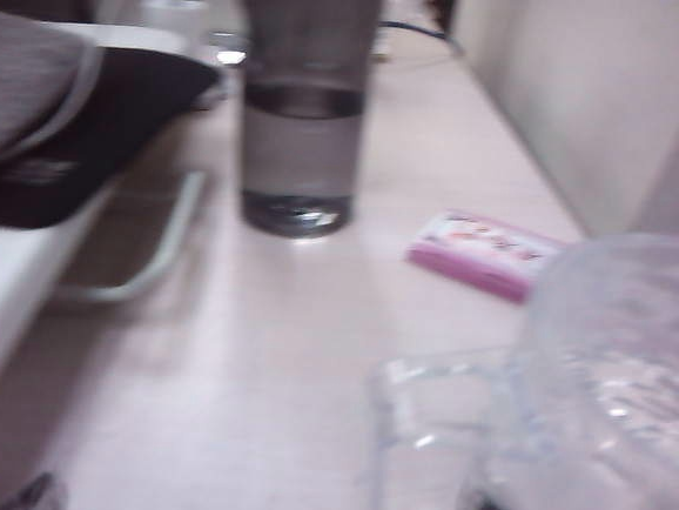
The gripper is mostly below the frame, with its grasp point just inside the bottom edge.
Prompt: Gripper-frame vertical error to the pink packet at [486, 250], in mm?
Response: Shift 40 mm down.

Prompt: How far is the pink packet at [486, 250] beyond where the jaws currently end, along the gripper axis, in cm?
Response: 18.5 cm ahead.

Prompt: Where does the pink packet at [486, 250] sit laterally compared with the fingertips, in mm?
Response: 97 mm right, approximately.

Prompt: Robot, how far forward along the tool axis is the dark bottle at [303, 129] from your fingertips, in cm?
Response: I'd say 20.2 cm.

